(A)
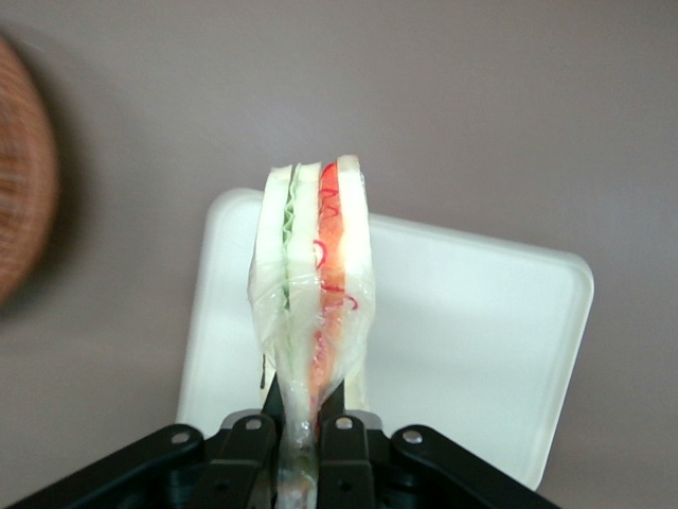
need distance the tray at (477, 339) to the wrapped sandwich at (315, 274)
30.5 cm

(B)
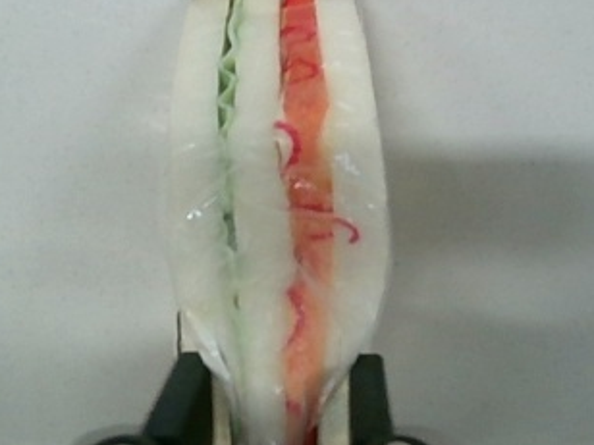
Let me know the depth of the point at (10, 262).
23.8 cm

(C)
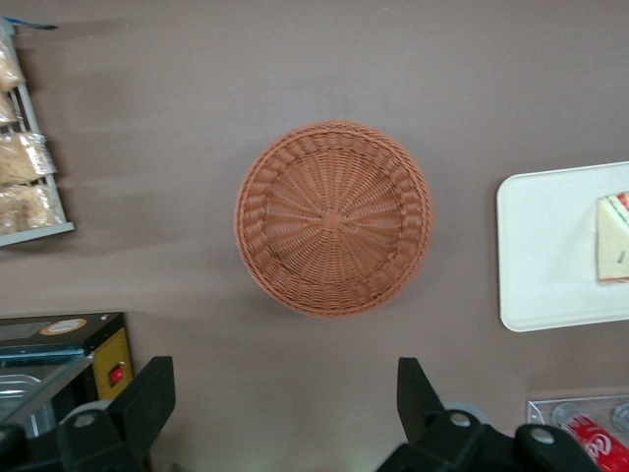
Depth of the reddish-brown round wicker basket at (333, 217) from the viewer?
60.3 cm

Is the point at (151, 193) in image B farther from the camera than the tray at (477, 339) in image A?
nope

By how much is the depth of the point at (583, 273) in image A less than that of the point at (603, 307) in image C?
22.8 cm

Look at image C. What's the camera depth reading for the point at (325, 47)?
57.2 cm

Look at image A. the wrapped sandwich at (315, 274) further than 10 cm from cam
yep

